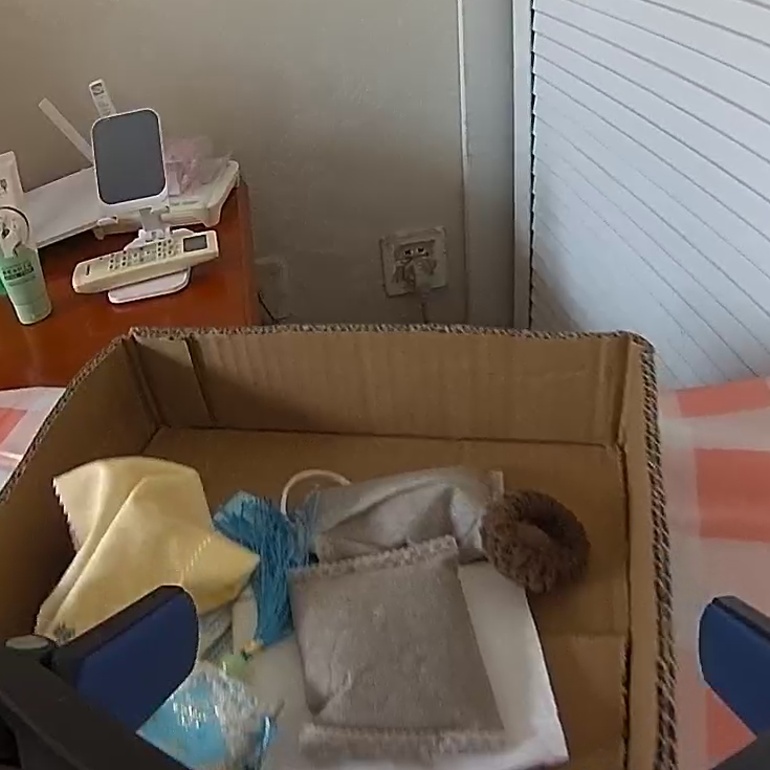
width of the grey fabric pouch at pixel (393, 661) in scene: 2.4 inches.
closer to camera (the cloth at pixel (422, 505) vs the cardboard box): The cloth.
camera-to-brown scrunchie distance: 11.6 inches.
